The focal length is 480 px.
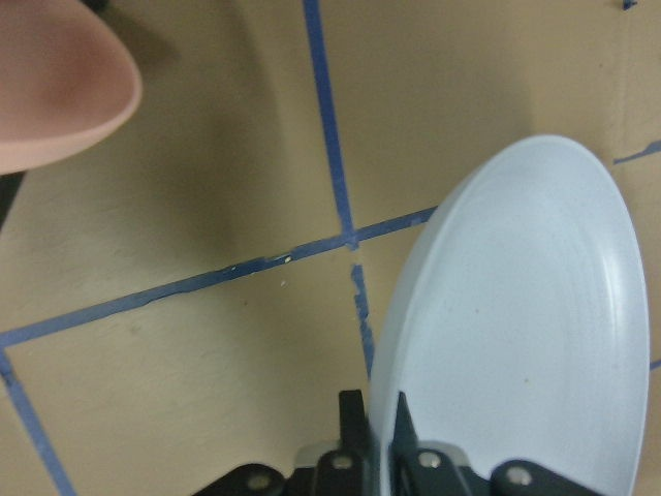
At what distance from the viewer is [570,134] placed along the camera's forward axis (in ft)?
1.144

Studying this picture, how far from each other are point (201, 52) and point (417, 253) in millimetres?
185

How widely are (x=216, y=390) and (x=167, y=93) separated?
194 mm

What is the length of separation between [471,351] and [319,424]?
0.182 metres

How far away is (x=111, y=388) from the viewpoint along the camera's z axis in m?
0.308

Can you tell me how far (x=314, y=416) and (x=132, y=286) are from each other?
16.2 centimetres

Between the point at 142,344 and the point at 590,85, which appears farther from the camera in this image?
the point at 590,85

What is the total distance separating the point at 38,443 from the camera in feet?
0.999

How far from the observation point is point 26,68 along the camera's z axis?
9.59 inches

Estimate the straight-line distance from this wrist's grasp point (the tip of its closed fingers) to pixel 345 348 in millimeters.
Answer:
189

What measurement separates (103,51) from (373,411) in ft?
0.760

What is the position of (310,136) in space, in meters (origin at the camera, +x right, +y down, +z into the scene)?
(-0.014, -0.071, 0.299)

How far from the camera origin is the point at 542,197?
21.3 cm

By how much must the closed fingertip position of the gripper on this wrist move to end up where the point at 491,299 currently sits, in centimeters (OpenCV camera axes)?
(6.0, -3.5, 6.0)

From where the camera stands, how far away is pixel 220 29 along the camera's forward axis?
0.877 ft

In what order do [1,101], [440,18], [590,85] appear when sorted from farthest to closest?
[590,85]
[440,18]
[1,101]

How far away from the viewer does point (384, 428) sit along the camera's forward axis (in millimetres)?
135

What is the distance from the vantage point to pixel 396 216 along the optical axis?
33.1 centimetres

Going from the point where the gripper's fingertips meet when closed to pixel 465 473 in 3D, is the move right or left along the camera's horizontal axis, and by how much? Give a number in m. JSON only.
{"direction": "right", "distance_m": 0.019}

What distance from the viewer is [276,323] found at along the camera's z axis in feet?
1.077

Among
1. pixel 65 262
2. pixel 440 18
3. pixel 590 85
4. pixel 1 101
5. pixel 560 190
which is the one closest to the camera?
pixel 560 190

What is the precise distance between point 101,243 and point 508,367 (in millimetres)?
234

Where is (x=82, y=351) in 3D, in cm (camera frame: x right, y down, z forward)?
(-15.6, 6.3, 29.7)

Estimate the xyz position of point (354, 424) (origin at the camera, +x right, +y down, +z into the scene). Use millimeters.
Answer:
(6, 49, 135)

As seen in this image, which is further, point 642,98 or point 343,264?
point 642,98

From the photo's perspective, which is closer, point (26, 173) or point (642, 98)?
point (26, 173)

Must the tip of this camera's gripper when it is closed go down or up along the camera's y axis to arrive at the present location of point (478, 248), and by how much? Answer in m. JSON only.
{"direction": "up", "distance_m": 0.058}
